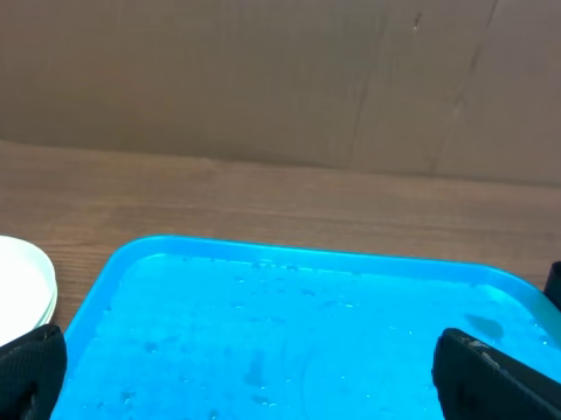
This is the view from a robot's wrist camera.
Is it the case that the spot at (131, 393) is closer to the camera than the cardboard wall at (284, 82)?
yes
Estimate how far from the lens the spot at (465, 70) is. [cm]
~55.7 centimetres
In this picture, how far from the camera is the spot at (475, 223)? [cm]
~50.7 centimetres
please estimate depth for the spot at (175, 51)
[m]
~0.532 metres
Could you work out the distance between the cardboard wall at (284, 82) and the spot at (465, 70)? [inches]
~10.1 inches
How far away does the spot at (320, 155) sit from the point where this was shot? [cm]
~62.2 centimetres
